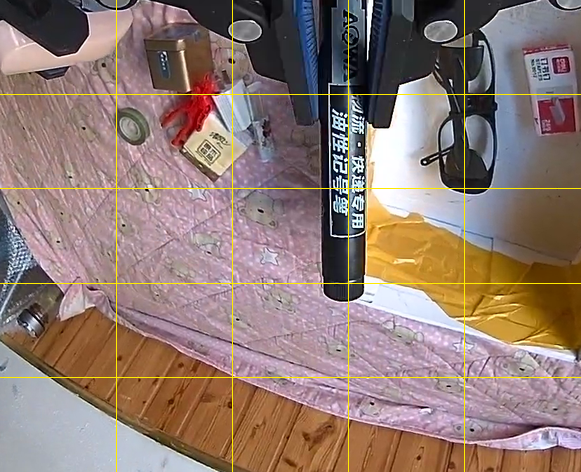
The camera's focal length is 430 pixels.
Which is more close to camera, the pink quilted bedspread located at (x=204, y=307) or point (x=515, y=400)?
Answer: Point (x=515, y=400).
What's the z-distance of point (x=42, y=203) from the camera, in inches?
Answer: Approximately 29.6 inches.
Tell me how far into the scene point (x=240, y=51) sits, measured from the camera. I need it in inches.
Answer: Approximately 14.5 inches.
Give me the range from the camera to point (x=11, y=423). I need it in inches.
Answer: Approximately 29.6 inches.
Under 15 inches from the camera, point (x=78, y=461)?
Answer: No.
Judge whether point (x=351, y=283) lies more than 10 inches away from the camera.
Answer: No.
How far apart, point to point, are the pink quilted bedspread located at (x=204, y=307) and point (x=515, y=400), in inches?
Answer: Approximately 21.2 inches.
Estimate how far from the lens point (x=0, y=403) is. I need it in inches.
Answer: Approximately 31.1 inches.
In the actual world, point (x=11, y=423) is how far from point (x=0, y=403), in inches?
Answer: Approximately 2.8 inches.
